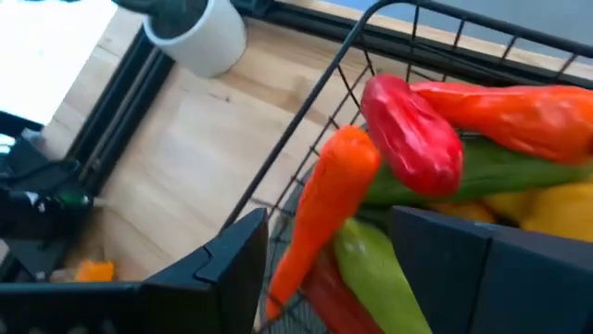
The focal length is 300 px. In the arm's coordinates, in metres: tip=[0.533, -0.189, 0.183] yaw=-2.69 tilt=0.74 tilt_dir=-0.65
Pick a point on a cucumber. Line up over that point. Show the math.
Cucumber: at (501, 171)
Spot straight below the gripper: (370, 234)
Gap right in the image ≈ 0.078 m
Gap up in the image ≈ 0.039 m
Image right, in the arm's axes = (cos(yaw), sin(yaw)) = (cos(-2.69), sin(-2.69)) = (-0.900, -0.436)
Image up, in the arm's axes = (-sin(yaw), cos(yaw)) = (0.436, -0.900)
Move = gap right × image right + gap up × image up = 0.078 × (-0.900, -0.436) + 0.039 × (0.436, -0.900) = (-0.053, -0.069) m
Goal = tip + move = (0.533, -0.189) + (-0.053, -0.069) = (0.480, -0.258) m
Distance to move = √((-0.053)² + (-0.069)²) = 0.087 m
Lined up before moving (within 0.02 m)? 0.087 ≥ 0.02, so no
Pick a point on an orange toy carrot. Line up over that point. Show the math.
Orange toy carrot: at (348, 162)
Spot straight below the gripper: (370, 234)
Gap right in the image ≈ 0.001 m
Gap up in the image ≈ 0.031 m
Image right, in the arm's axes = (cos(yaw), sin(yaw)) = (cos(-2.69), sin(-2.69)) = (-0.900, -0.436)
Image up, in the arm's axes = (-sin(yaw), cos(yaw)) = (0.436, -0.900)
Move = gap right × image right + gap up × image up = 0.001 × (-0.900, -0.436) + 0.031 × (0.436, -0.900) = (0.013, -0.028) m
Goal = tip + move = (0.533, -0.189) + (0.013, -0.028) = (0.546, -0.217) m
Distance to move = √(0.013² + (-0.028)²) = 0.031 m
Lined up before moving (within 0.02 m)? 0.031 ≥ 0.02, so no
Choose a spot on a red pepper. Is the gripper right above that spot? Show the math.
Red pepper: at (417, 140)
Spot straight below the gripper: (370, 234)
Gap right in the image ≈ 0.032 m
Gap up in the image ≈ 0.047 m
Image right, in the arm's axes = (cos(yaw), sin(yaw)) = (cos(-2.69), sin(-2.69)) = (-0.900, -0.436)
Image up, in the arm's axes = (-sin(yaw), cos(yaw)) = (0.436, -0.900)
Move = gap right × image right + gap up × image up = 0.032 × (-0.900, -0.436) + 0.047 × (0.436, -0.900) = (-0.008, -0.056) m
Goal = tip + move = (0.533, -0.189) + (-0.008, -0.056) = (0.525, -0.245) m
Distance to move = √((-0.008)² + (-0.056)²) = 0.057 m
Lined up (within 0.02 m)? 0.057 ≥ 0.02, so no
